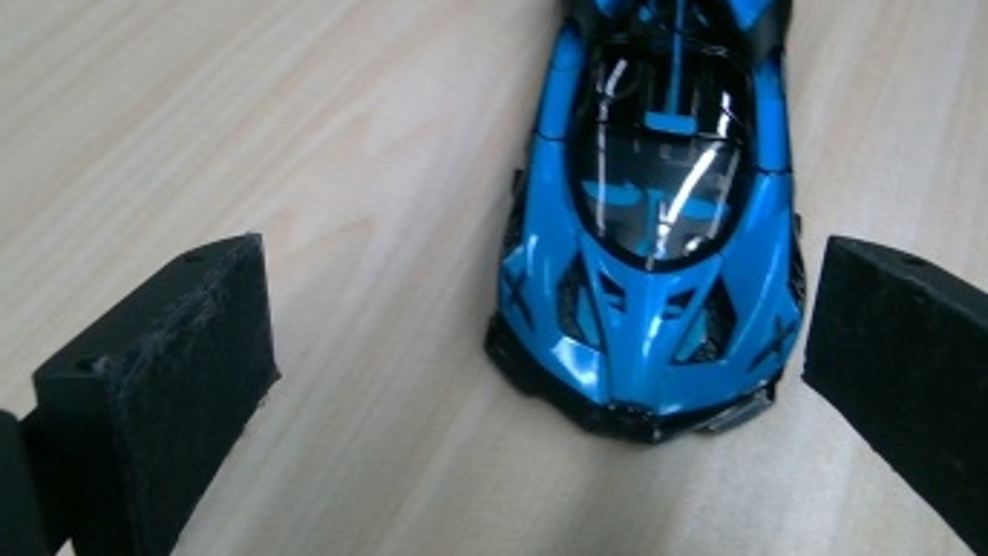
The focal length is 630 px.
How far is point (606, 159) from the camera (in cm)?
15.0
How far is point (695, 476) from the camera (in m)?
0.138
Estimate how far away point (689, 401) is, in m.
0.132
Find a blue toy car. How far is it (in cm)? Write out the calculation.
Pixel: (652, 283)
Endpoints: (531, 146), (790, 191)
Apparent size = √((790 - 531)² + (191 - 146)²) = 263 px
Physical size ≈ 6.1 cm
Depth = focal length · physical size / apparent size = 630 · 6.1 / 263 = 14.6 cm
